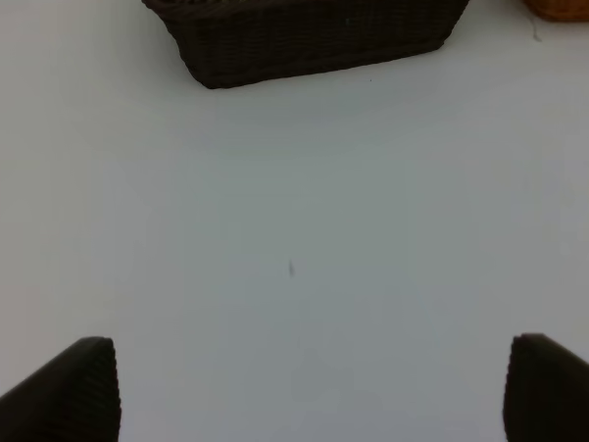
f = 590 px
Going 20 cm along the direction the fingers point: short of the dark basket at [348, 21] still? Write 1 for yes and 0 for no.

1

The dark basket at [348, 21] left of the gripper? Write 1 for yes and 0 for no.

0

